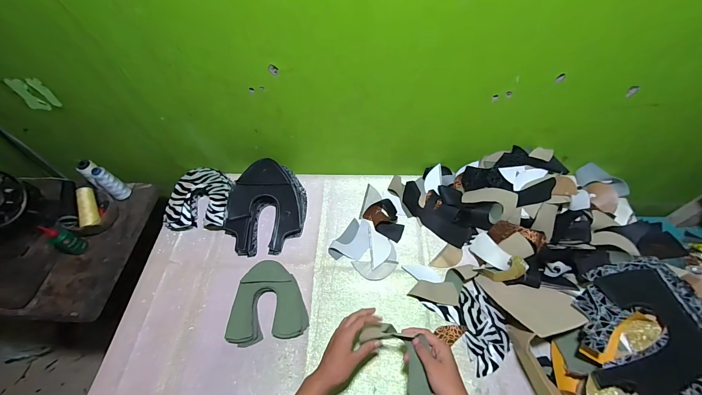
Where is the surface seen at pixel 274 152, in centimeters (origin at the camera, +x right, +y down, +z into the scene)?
(-20.8, -12.3, 82.5)

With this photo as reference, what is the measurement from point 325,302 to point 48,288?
2.331 feet

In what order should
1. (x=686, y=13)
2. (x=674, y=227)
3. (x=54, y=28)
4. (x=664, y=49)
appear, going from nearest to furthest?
(x=686, y=13) → (x=664, y=49) → (x=54, y=28) → (x=674, y=227)

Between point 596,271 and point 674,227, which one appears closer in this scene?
point 596,271

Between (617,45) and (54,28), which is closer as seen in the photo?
(617,45)

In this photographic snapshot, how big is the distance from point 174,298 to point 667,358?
95.3 centimetres

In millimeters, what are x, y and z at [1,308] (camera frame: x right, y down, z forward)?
(-858, 272, 739)

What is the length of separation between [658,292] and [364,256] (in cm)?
53.7

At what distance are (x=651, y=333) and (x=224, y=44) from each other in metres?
0.914

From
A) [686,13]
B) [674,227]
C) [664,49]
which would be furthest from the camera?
[674,227]

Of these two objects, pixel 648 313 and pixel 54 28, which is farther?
pixel 54 28

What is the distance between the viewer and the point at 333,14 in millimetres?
518

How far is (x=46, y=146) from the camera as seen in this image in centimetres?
90.3

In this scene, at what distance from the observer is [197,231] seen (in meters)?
0.807

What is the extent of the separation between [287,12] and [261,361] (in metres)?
0.674

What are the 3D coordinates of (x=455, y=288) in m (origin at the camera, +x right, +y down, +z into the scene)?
(0.232, 0.202, 0.669)

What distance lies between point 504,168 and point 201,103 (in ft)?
2.501

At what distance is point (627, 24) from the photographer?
501 mm

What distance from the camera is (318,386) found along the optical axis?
1.530 ft

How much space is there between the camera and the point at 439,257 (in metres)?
0.729

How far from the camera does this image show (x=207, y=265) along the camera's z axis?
30.02 inches

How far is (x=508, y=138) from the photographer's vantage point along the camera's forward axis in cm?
72.8

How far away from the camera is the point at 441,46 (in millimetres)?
574
